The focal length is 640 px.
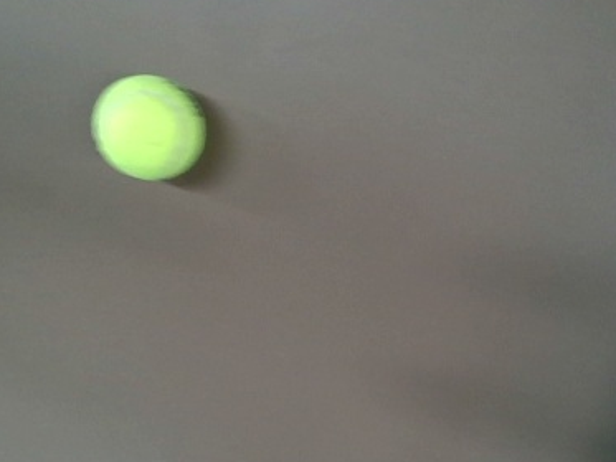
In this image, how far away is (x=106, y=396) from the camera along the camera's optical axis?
1.648 ft

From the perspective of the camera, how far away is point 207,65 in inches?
16.94

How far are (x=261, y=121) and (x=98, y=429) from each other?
0.937ft

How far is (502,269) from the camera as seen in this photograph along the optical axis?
41.4 cm

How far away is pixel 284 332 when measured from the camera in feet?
1.50

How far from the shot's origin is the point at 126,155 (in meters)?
0.40

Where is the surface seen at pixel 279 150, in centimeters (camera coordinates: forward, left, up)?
(43.2, 1.9, 5.2)

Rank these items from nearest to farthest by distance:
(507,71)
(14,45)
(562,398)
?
(507,71) → (562,398) → (14,45)

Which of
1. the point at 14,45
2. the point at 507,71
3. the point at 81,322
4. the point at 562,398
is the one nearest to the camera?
the point at 507,71

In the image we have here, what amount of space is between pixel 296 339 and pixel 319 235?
0.08 m

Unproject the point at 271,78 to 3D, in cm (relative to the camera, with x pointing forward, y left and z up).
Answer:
(42.3, 2.3, 9.7)

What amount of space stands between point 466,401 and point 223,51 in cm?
28.8

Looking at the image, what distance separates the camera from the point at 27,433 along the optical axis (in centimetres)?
52.7

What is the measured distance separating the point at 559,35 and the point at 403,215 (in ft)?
0.46

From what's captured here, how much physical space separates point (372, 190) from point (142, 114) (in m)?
0.15

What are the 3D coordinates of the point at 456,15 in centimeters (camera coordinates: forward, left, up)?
(39.1, -8.8, 12.7)

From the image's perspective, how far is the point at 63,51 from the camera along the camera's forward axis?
0.45 metres

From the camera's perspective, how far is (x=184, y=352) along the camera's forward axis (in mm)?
479

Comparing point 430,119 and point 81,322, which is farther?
point 81,322

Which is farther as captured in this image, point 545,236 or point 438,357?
point 438,357

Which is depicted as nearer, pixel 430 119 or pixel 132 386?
pixel 430 119

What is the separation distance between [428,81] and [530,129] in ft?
0.23

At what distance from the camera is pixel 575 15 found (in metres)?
0.38
